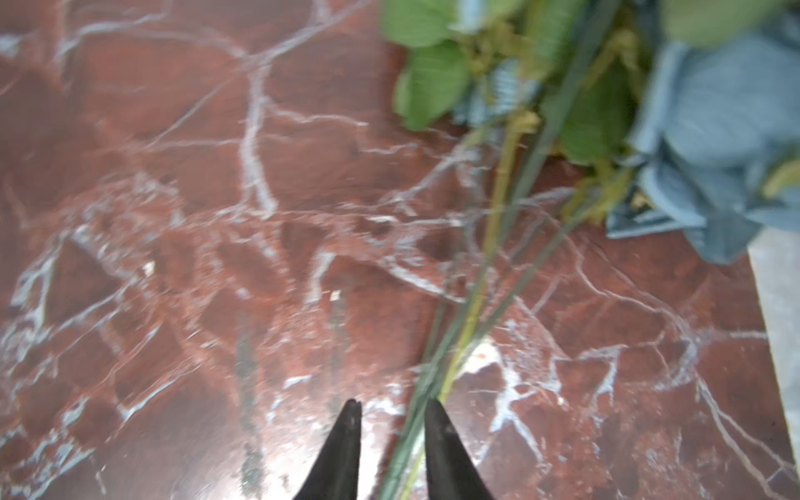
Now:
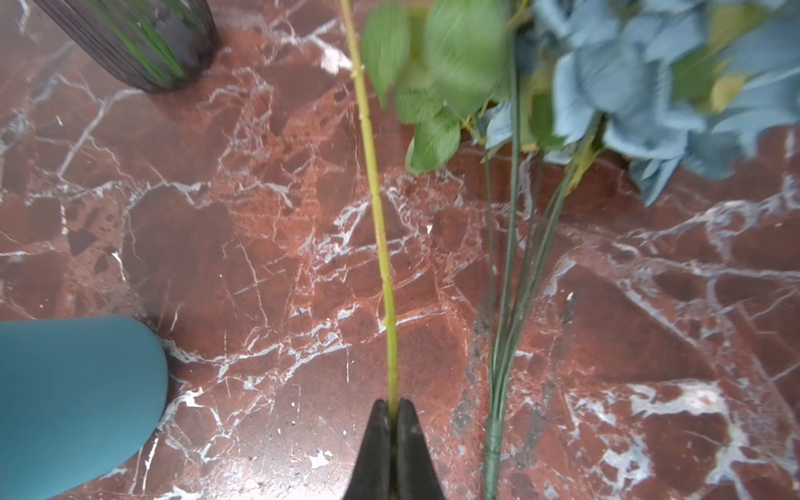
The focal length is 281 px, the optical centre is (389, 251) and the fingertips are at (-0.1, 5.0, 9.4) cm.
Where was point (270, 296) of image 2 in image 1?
out of view
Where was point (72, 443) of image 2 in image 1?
out of view
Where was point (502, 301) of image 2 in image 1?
[261, 328]
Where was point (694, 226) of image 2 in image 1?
[446, 170]
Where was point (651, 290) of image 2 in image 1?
[415, 259]
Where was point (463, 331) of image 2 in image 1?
[227, 379]
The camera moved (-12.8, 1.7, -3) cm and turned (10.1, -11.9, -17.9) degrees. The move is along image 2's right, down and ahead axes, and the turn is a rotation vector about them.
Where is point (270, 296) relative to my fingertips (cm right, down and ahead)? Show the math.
Same point in image 1: out of view, so can't triangulate
Estimated depth ≈ 21.4 cm
Right of the camera ≈ -9.1 cm
Down from the camera ≈ 3.2 cm
Offset = (right, down, depth) − fingertips = (-9.1, 3.2, 21.4) − (-0.1, 5.0, 9.4) = (-9.0, -1.8, 12.0) cm
Is that point where the fingertips would close? no
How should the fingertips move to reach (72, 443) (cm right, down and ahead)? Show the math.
Same point in image 1: out of view, so can't triangulate
Estimated depth ≈ 15.2 cm
Right of the camera ≈ -17.3 cm
Down from the camera ≈ 9.8 cm
Offset = (right, down, depth) − fingertips = (-17.3, 9.8, 15.2) − (-0.1, 5.0, 9.4) = (-17.2, 4.8, 5.8) cm
Is that point where the fingertips would close? no
